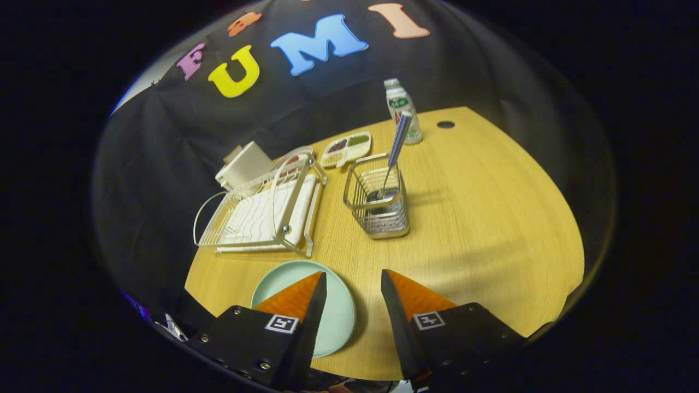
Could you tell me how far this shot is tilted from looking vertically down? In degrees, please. 48
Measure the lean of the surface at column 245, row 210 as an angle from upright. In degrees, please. 87
